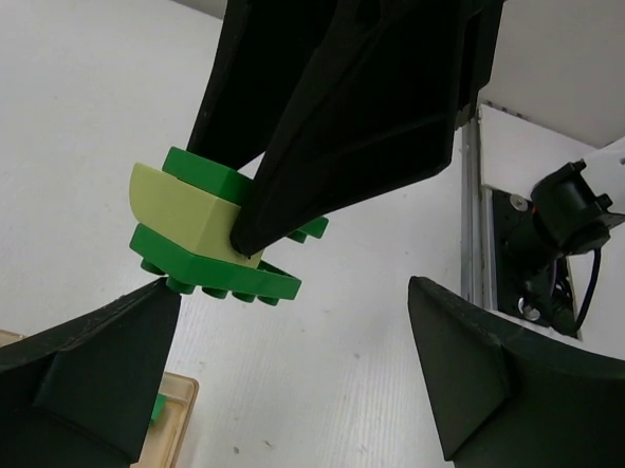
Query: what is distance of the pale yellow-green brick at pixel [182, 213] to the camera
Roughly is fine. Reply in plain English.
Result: The camera depth at the pale yellow-green brick at pixel [182, 213] is 130 millimeters.
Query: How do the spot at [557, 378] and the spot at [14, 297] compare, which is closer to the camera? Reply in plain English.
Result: Of the spot at [14, 297] and the spot at [557, 378], the one nearer the lens is the spot at [557, 378].
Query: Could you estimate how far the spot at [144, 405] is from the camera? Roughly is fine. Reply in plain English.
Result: The z-distance from the camera to the spot at [144, 405] is 118 millimeters.
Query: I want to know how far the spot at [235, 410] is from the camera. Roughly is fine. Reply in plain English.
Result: The depth of the spot at [235, 410] is 355 millimeters.
